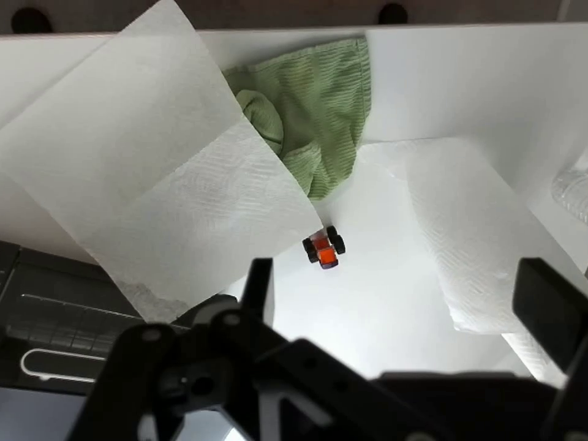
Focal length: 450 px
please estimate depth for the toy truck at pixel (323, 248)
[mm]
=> 618
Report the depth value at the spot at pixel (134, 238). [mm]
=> 559
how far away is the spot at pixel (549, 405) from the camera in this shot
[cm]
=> 8.6
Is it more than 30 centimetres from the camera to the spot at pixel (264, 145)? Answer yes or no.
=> yes
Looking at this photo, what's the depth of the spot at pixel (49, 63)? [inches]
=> 19.3
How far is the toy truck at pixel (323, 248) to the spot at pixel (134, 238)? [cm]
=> 24.4
